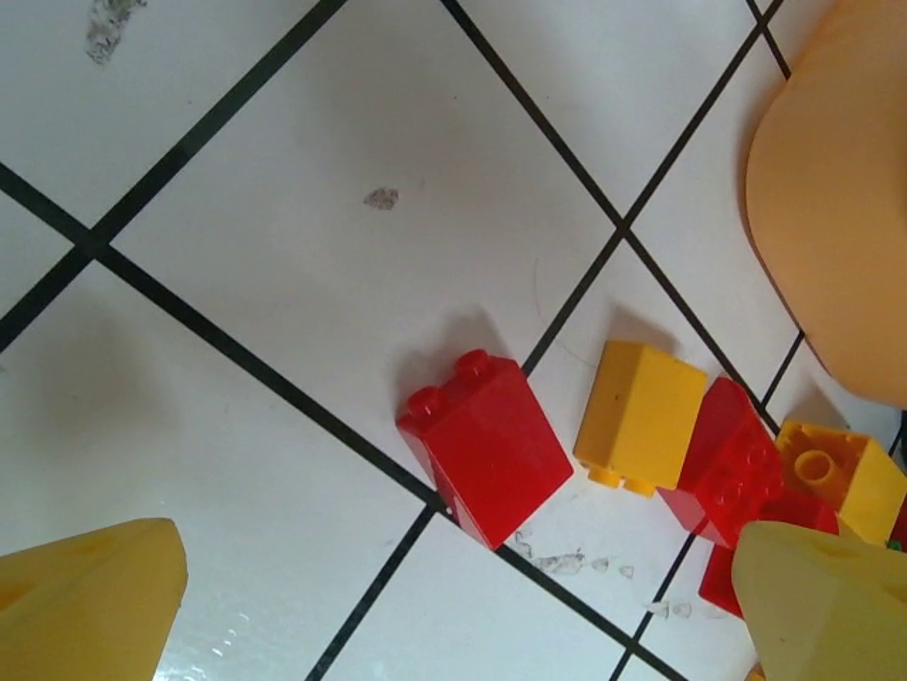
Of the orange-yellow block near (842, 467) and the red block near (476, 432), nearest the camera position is the red block.
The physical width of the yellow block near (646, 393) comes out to 3.4 centimetres.
